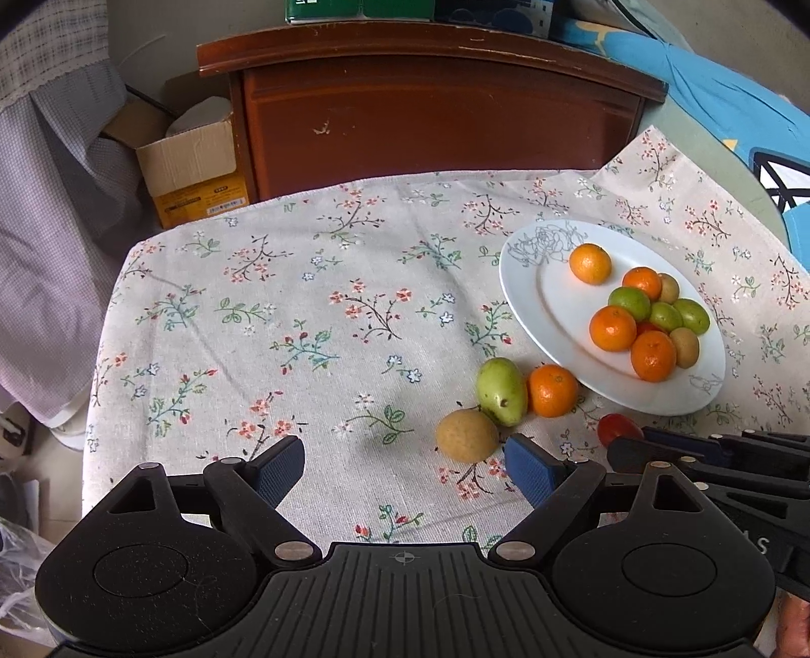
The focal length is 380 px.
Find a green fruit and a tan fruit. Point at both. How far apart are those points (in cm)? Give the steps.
Green fruit: at (501, 392), depth ≈ 18.5 cm
Tan fruit: at (465, 433), depth ≈ 17.0 cm
Offset in the image plane ≈ 2.7 cm
Depth offset = 18.5 − 17.0 = 1.5 cm
Total distance = √(offset in the image plane² + depth offset²) = √(2.7² + 1.5²) = 3.1 cm
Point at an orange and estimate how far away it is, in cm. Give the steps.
Location: (552, 387)
Edge pixels: (551, 364), (555, 417)
Apparent span = √((555 − 551)² + (417 − 364)²) = 53 px
Physical span ≈ 2.8 cm
Depth = focal length × physical span / apparent span = 380 × 2.8 / 53 = 20.1 cm
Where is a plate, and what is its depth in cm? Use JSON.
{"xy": [555, 307], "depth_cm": 24.9}
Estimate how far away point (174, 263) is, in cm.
26.1
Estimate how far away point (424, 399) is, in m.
0.20
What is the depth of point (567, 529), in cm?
6.5
